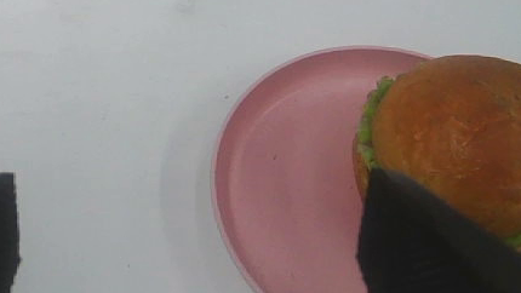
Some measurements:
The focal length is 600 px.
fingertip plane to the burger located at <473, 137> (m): 0.159
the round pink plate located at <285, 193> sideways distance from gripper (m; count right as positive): 0.068
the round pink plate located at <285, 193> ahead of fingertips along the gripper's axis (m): 0.231
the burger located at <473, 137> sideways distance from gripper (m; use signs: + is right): 0.142
